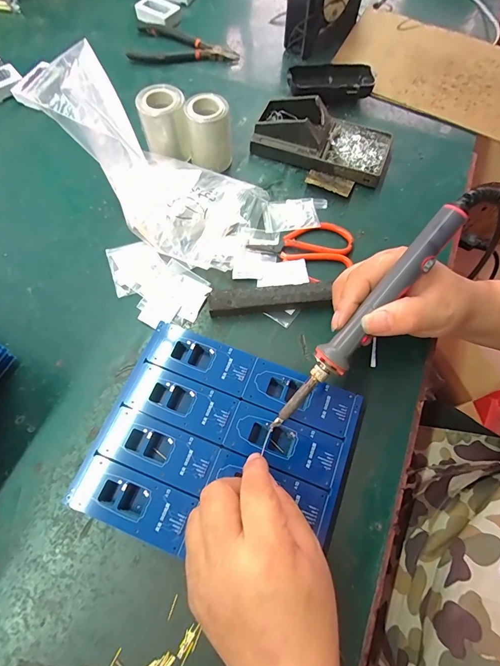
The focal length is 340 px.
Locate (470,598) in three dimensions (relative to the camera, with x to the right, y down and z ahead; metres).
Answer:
(0.155, 0.187, 0.234)

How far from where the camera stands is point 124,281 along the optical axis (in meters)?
0.340

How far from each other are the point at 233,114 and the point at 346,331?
0.359 meters

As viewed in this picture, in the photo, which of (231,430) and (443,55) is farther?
(443,55)

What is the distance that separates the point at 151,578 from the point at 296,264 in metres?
0.299

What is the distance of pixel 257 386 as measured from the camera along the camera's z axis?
29.0 cm

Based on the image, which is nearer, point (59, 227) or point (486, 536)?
point (486, 536)

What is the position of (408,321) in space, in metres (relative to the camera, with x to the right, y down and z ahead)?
(0.106, -0.007, 0.224)

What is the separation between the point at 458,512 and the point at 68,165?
0.565 m

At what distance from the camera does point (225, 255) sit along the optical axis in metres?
0.353

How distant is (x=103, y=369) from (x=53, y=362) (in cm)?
4.8

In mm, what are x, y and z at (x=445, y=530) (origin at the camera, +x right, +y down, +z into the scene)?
(180, 182, 306)

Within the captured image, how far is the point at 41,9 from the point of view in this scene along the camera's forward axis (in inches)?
21.02

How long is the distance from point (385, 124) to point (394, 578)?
0.519 m

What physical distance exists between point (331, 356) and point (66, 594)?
263 millimetres

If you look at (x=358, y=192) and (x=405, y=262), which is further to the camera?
(x=358, y=192)

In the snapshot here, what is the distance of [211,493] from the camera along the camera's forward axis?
0.214m

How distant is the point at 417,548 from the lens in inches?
12.35

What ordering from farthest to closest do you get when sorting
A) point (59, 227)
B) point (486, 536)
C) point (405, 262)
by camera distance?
1. point (59, 227)
2. point (486, 536)
3. point (405, 262)

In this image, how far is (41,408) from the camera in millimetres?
297

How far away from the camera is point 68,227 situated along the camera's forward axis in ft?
1.219

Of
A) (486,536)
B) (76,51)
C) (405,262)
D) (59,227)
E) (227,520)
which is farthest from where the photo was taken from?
(59,227)

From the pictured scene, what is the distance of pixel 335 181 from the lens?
1.309 ft
